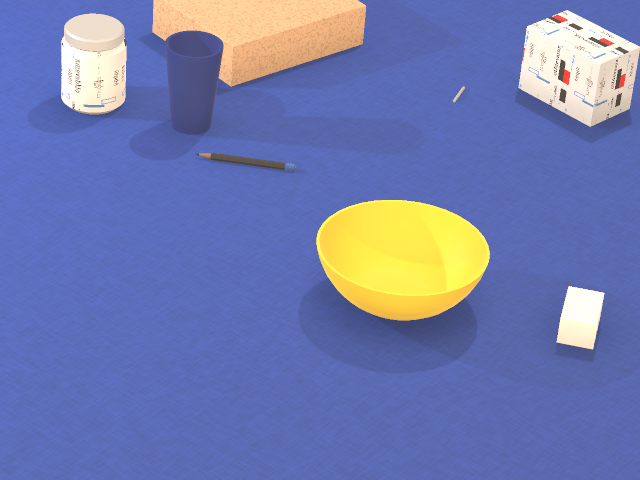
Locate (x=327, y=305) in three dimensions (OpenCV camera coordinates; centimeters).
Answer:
(0.8, 6.6, 215.2)

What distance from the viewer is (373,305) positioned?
2090 mm

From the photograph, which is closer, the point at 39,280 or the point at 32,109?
the point at 39,280

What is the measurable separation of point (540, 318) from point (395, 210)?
0.622ft

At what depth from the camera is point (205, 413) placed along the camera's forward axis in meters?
1.99

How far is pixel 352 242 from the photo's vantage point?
2.20m

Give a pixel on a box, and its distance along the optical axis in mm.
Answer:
[578,67], 2477 mm

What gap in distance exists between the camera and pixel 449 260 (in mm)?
2195

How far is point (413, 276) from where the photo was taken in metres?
2.20

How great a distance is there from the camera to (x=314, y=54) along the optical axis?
2.58 metres

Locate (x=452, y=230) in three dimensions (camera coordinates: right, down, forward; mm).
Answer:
(137, -10, 2199)

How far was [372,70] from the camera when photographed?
257.4cm

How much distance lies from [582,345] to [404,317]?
18.1cm

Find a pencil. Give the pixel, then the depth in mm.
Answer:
(248, 161), 2365 mm

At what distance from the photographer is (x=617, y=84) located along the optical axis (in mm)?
2495

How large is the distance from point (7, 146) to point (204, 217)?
0.26 m

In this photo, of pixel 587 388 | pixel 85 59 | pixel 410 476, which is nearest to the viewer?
pixel 410 476

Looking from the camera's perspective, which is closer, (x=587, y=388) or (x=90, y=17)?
(x=587, y=388)

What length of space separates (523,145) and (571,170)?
7.1 cm
